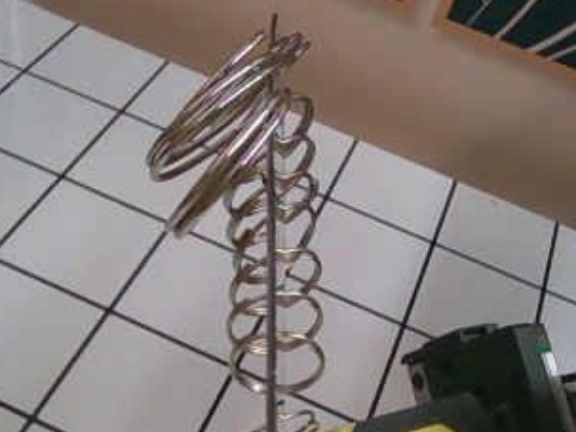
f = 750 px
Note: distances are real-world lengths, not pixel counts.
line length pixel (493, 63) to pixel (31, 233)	0.43 metres.
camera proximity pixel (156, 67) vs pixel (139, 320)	Pixel (139, 320).
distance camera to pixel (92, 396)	0.48 metres.
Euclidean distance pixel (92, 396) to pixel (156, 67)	0.37 metres.
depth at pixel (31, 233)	0.57 metres.
